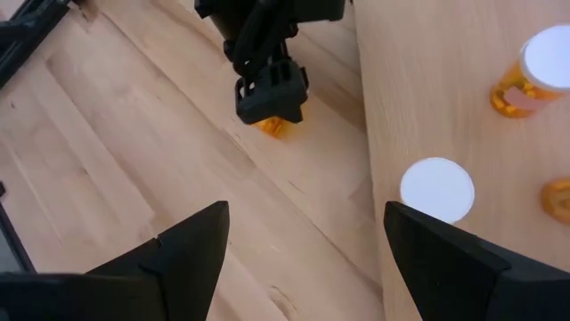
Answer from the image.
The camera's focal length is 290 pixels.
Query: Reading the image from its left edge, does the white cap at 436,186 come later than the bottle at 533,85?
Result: No.
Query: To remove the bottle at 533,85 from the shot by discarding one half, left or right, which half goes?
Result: Right.
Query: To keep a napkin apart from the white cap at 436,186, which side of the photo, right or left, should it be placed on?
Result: Left.
